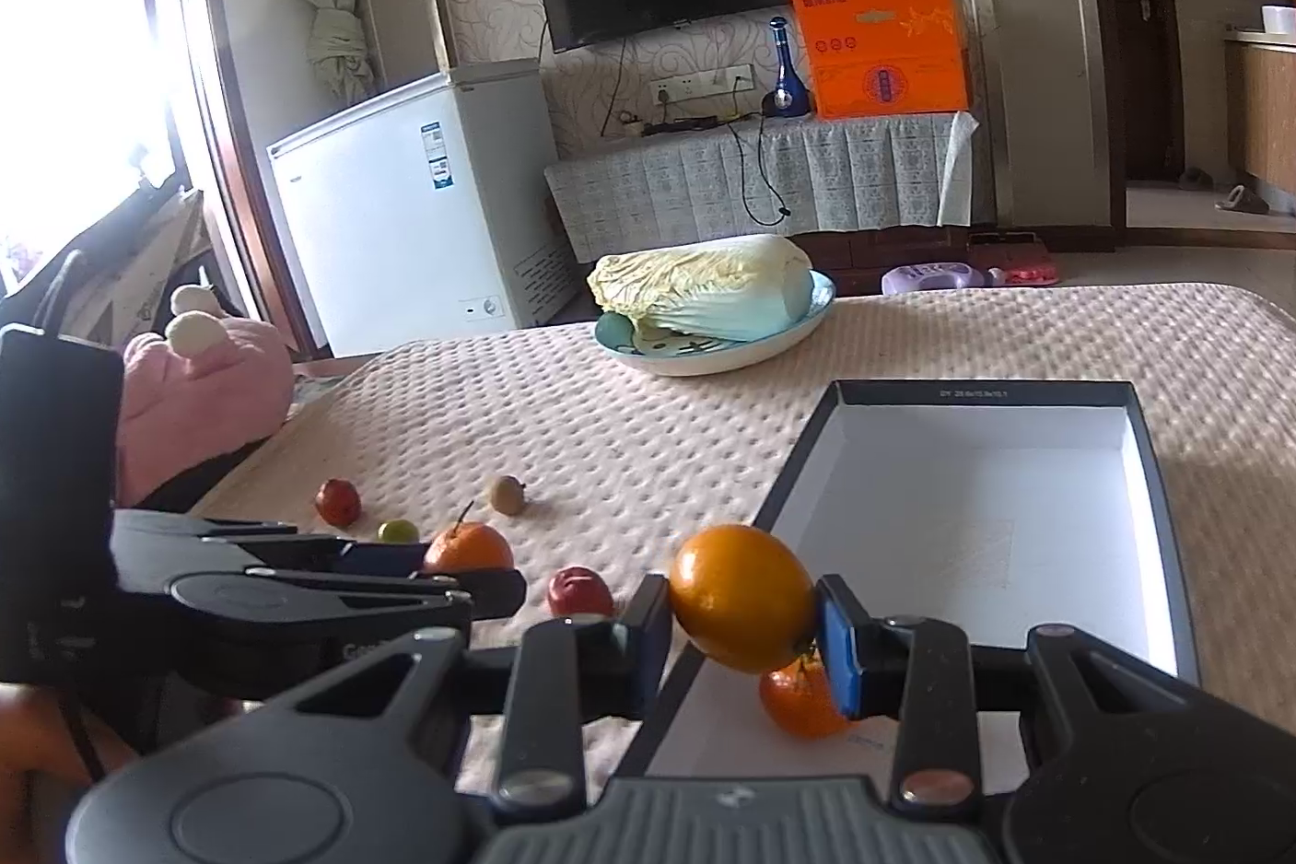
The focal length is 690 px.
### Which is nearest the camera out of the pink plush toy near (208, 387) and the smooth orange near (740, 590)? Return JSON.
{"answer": "smooth orange"}

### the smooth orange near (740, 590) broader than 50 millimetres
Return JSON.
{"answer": false}

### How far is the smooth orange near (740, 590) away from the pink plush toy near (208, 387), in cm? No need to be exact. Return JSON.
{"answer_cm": 61}

